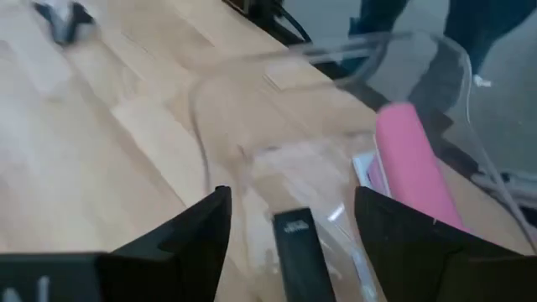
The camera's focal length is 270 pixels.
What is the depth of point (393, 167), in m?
0.177
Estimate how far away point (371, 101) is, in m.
0.285
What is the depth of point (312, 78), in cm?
30.3
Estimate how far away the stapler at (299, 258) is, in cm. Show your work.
Actual size ≈ 3.0 cm
Edge pixels: (280, 264), (322, 253)
Size in the image = sqrt((322 - 280)^2 + (264 - 253)^2) = 43 px
Distance = focal length * actual size / size in the image = 270 * 3.0 / 43 = 18.8 cm
